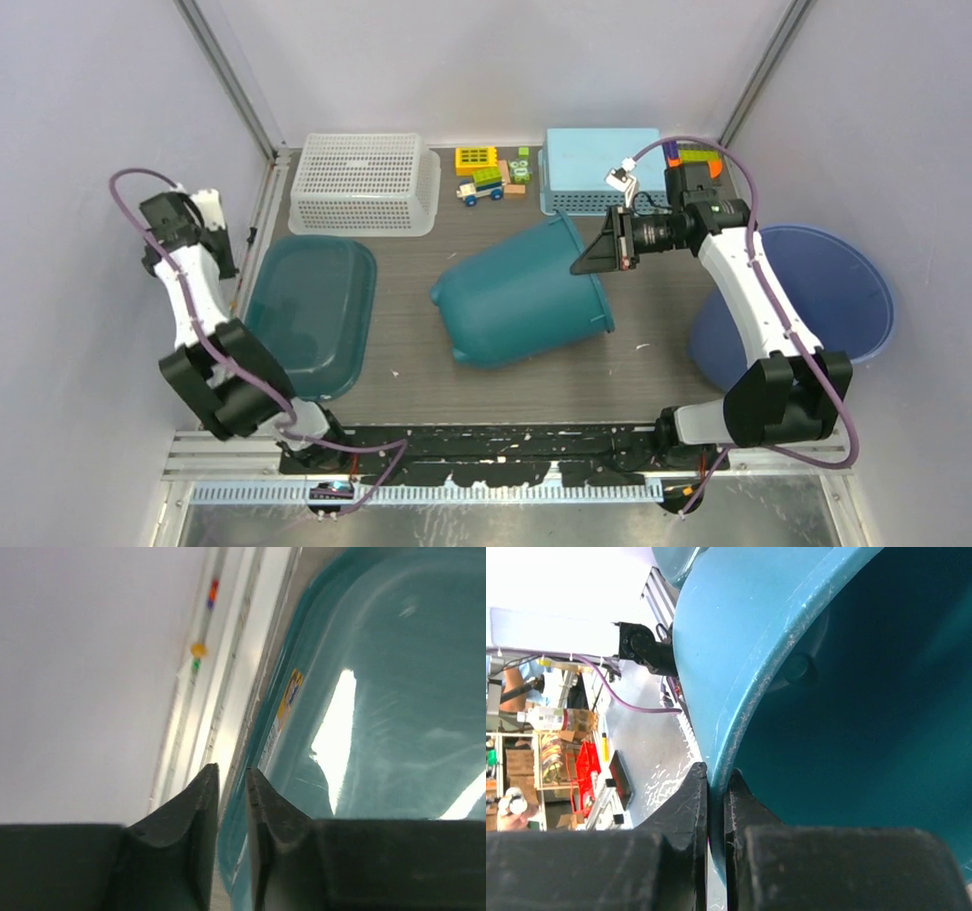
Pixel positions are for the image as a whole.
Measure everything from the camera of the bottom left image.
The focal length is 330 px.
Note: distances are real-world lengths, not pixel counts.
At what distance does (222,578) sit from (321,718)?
0.508 ft

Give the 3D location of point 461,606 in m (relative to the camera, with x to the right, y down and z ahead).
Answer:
(0.167, -0.094, 0.253)

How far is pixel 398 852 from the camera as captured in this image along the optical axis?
3.3 cm

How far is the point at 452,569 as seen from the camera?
0.248 meters

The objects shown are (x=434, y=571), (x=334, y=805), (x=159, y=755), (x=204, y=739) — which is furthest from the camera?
(x=159, y=755)

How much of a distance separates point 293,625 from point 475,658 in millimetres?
145

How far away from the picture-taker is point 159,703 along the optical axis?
0.350m

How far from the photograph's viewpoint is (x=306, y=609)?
0.270m

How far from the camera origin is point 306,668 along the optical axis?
281 mm

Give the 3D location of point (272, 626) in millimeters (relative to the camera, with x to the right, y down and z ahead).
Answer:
(25, -87, 278)

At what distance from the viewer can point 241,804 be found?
0.319 meters

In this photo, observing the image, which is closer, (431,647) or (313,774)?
(431,647)

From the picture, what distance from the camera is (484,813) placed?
11.29 inches

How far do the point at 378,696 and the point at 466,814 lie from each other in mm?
132

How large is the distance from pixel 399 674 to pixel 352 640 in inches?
1.86

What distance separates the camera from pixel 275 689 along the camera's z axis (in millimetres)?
289

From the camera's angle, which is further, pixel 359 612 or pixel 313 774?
pixel 313 774
